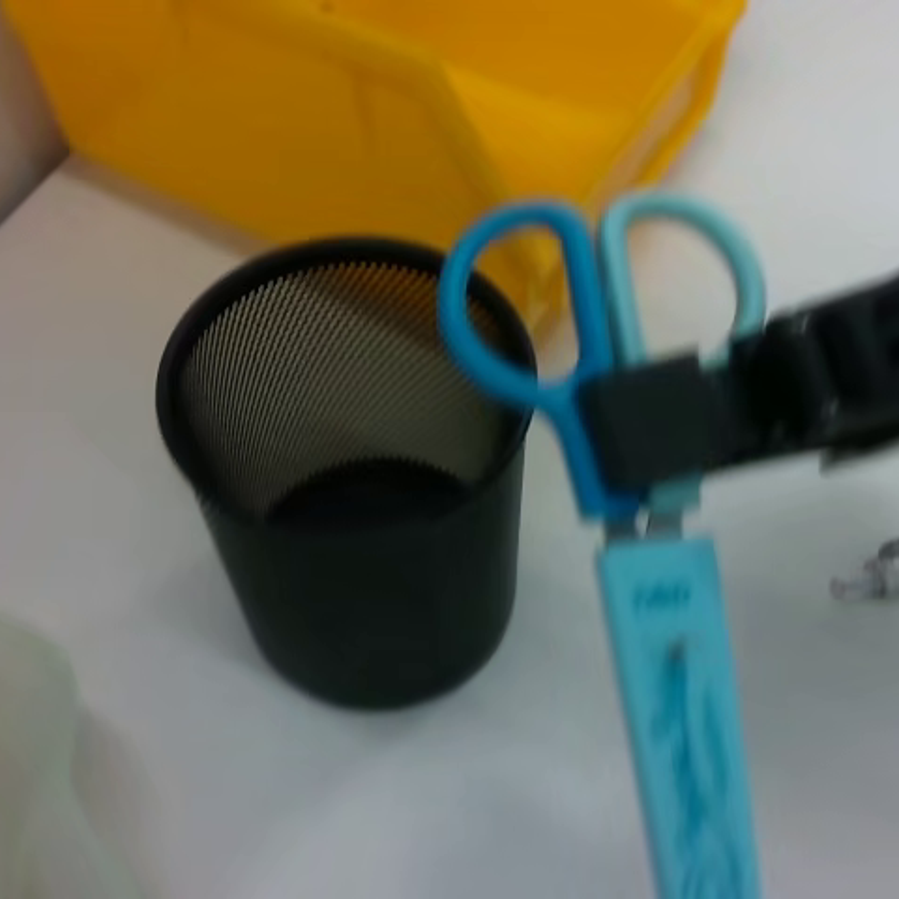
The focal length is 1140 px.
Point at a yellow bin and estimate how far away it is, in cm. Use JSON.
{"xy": [298, 120], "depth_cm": 33.0}
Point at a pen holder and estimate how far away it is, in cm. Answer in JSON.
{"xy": [347, 463], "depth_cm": 34.2}
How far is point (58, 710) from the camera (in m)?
0.258
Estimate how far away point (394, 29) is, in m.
0.446
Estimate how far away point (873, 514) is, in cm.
33.6
